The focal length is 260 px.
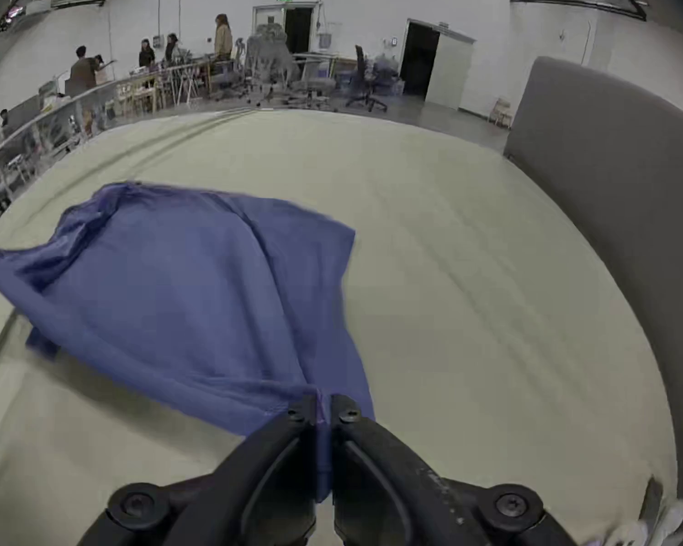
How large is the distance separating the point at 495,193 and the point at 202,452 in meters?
0.72

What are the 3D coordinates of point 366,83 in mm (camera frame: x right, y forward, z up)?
(404, 3269, 2878)

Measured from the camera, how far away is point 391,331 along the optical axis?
0.26 meters

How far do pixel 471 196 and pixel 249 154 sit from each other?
0.49m

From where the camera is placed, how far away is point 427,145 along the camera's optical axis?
2.419 feet

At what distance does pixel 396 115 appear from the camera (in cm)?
337.1

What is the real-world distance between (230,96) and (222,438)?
5015mm

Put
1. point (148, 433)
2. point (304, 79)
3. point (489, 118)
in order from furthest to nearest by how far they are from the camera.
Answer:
1. point (489, 118)
2. point (304, 79)
3. point (148, 433)

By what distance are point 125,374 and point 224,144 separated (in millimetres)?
578

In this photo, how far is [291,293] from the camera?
0.834 ft

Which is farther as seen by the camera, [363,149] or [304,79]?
[304,79]

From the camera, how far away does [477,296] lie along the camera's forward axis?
30.3 centimetres

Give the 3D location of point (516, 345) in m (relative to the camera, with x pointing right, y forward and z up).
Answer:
(0.212, 0.259, -0.084)

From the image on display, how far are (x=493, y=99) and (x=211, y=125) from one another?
7232 mm

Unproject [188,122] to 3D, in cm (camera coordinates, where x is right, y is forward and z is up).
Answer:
(-53.8, 72.5, 54.9)

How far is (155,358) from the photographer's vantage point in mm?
186

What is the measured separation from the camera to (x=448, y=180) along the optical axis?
1.808 feet

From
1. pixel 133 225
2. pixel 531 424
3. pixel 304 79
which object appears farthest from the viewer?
pixel 304 79

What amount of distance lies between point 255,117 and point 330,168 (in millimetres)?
512

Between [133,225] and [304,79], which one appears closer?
[133,225]

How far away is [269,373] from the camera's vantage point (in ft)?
0.65

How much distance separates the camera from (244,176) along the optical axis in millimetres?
445

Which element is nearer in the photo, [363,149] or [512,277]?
[512,277]
